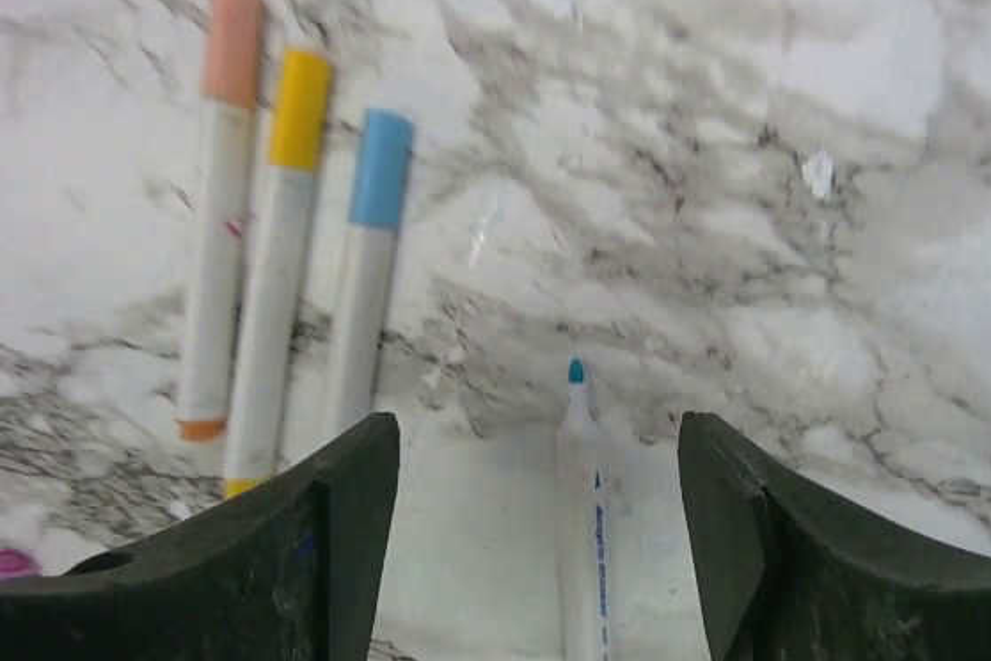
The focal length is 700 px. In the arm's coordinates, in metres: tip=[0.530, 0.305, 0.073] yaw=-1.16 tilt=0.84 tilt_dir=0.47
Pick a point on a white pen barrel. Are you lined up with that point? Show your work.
White pen barrel: at (368, 251)
Spot straight below the gripper: (554, 396)
Gap right in the picture ≈ -0.048 m
Gap up in the picture ≈ 0.040 m
Picture right, in the arm's axes = (cos(yaw), sin(yaw)) = (cos(-1.16), sin(-1.16)) = (0.399, -0.917)
Picture up, in the arm's axes = (-sin(yaw), cos(yaw)) = (0.917, 0.399)
Move = gap right * picture right + gap up * picture up = -0.048 * (0.399, -0.917) + 0.040 * (0.917, 0.399) = (0.018, 0.060) m
Target = tip + move = (0.530, 0.305) + (0.018, 0.060) = (0.548, 0.365) m
Distance to move = sqrt(0.018^2 + 0.060^2) = 0.063 m
Lined up (within 0.02 m)? 0.063 >= 0.02, so no
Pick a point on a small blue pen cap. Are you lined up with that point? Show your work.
Small blue pen cap: at (384, 148)
Spot straight below the gripper: (554, 396)
Gap right in the picture ≈ -0.043 m
Gap up in the picture ≈ 0.066 m
Picture right, in the arm's axes = (cos(yaw), sin(yaw)) = (cos(-1.16), sin(-1.16)) = (0.399, -0.917)
Picture up, in the arm's axes = (-sin(yaw), cos(yaw)) = (0.917, 0.399)
Move = gap right * picture right + gap up * picture up = -0.043 * (0.399, -0.917) + 0.066 * (0.917, 0.399) = (0.043, 0.066) m
Target = tip + move = (0.530, 0.305) + (0.043, 0.066) = (0.573, 0.371) m
Distance to move = sqrt(0.043^2 + 0.066^2) = 0.079 m
Lined up (within 0.02 m)? 0.079 >= 0.02, so no
